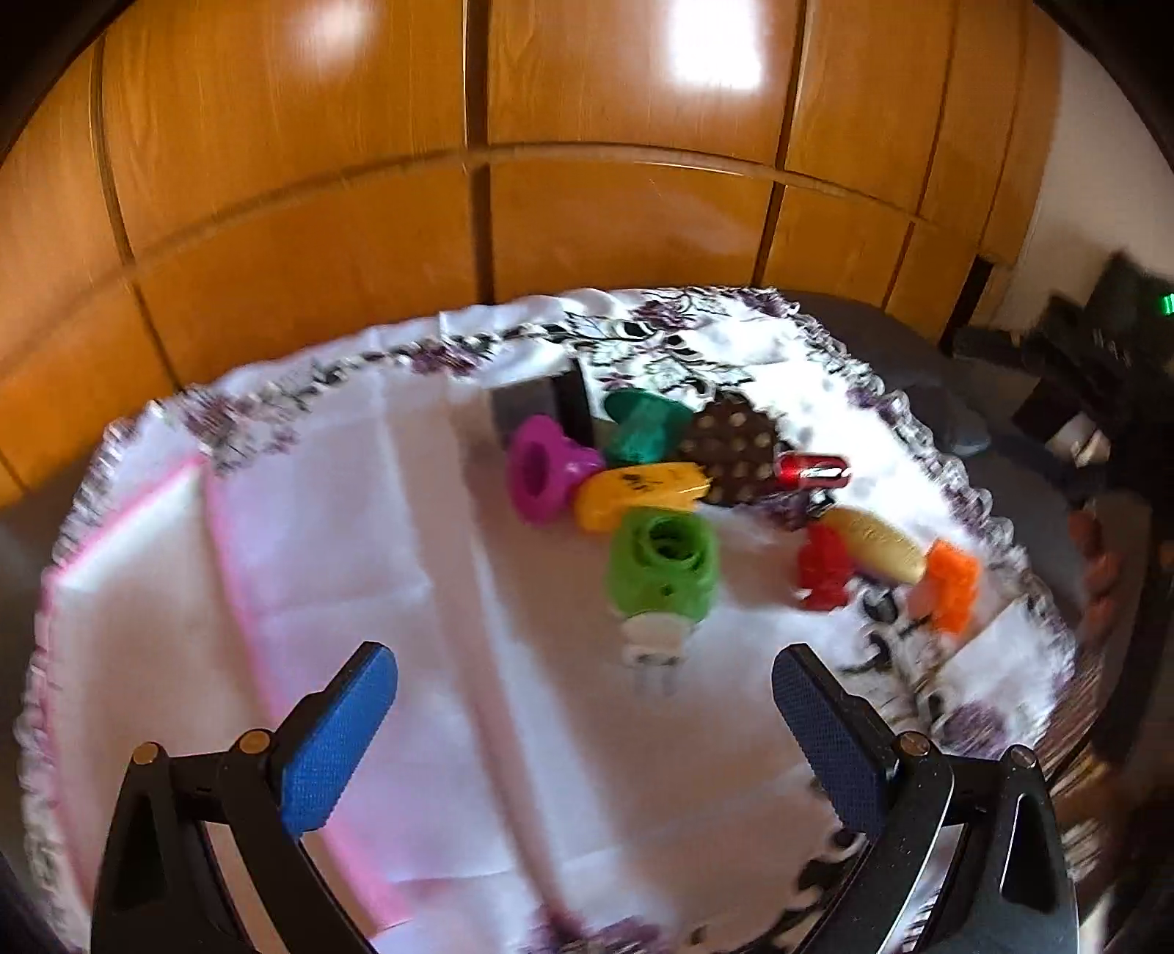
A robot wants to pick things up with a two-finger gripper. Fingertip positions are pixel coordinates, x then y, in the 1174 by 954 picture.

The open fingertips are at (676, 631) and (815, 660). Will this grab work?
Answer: No

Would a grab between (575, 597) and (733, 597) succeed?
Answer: Yes

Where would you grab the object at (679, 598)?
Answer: [[582, 588], [727, 602]]

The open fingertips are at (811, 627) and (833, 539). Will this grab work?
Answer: No

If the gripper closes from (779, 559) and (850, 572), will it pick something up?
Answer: Yes

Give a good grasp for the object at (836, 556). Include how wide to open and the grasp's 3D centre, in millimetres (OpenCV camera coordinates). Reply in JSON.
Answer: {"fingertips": [[784, 514], [852, 643]], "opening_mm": 85, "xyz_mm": [125, 33, 216]}

